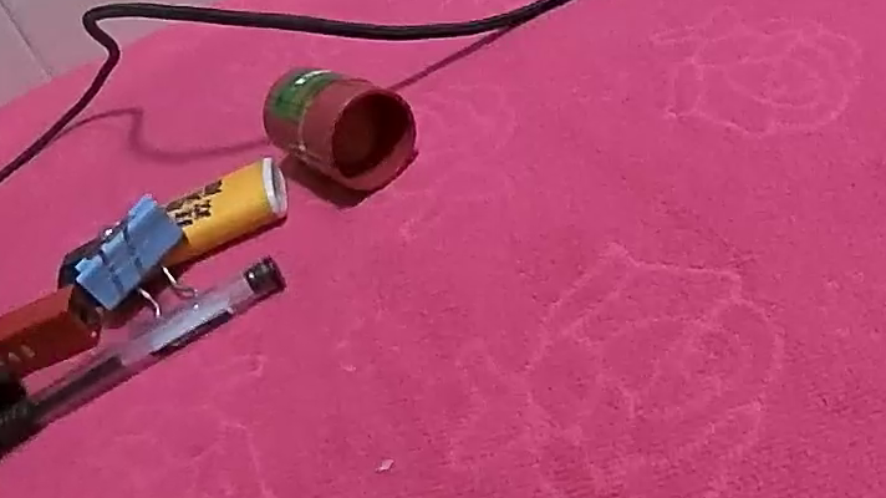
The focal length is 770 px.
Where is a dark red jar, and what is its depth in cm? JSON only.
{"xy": [347, 127], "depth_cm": 20.4}
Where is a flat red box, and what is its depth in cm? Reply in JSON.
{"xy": [18, 339], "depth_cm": 20.2}
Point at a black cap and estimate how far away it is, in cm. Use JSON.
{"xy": [268, 275], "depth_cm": 19.9}
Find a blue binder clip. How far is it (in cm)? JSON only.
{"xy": [130, 264], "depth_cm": 20.7}
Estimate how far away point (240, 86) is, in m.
0.294
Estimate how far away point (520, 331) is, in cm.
16.2
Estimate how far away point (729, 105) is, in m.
0.185
